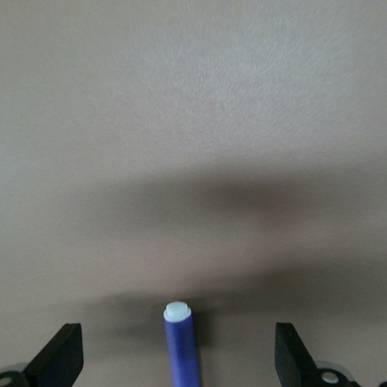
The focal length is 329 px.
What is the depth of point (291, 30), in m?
0.14
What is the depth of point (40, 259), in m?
0.19
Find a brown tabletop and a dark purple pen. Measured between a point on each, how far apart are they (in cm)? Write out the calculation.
Brown tabletop: pixel (206, 102), depth ≈ 15.7 cm
Dark purple pen: pixel (183, 360), depth ≈ 17.5 cm
Gap across the image ≈ 13.3 cm
Depth gap = 17.5 − 15.7 = 1.8 cm
Straight-line distance = √(gap across the image² + depth gap²) = √(13.3² + 1.8²) = 13.4 cm
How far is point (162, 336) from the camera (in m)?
0.19
